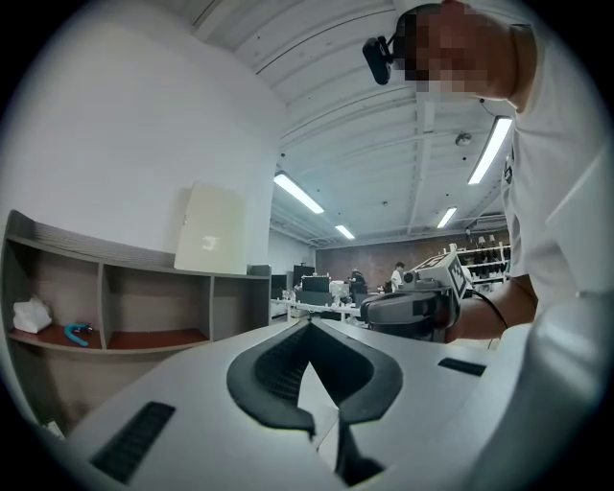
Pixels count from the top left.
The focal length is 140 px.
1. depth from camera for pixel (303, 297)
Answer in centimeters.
289.7 cm
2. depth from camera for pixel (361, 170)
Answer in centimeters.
213.4 cm
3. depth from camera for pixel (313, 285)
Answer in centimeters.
290.1 cm
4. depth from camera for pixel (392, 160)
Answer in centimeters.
184.2 cm
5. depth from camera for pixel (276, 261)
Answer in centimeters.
428.6 cm
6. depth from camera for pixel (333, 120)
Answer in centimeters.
133.9 cm
